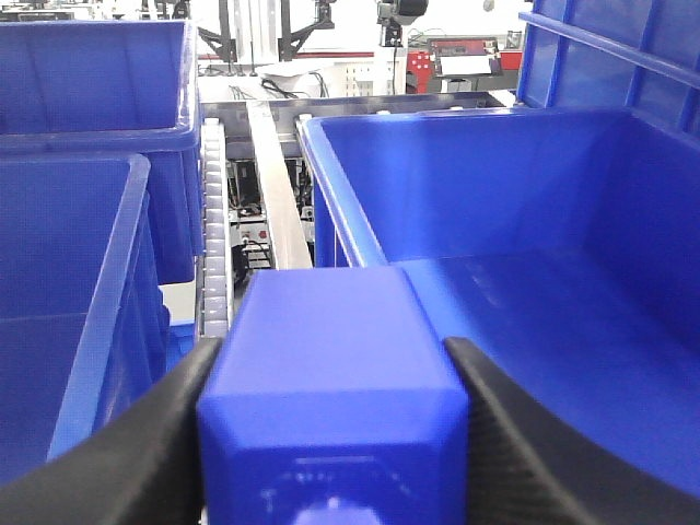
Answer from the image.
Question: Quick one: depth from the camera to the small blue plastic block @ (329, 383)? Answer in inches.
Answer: 3.2 inches.

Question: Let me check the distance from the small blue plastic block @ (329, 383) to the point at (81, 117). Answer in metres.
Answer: 0.872 metres.

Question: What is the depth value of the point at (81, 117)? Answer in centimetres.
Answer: 83.4 centimetres.

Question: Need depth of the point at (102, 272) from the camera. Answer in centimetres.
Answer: 31.2 centimetres.

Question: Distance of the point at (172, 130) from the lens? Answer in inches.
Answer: 18.3 inches.

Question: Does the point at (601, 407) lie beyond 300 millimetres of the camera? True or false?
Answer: True.

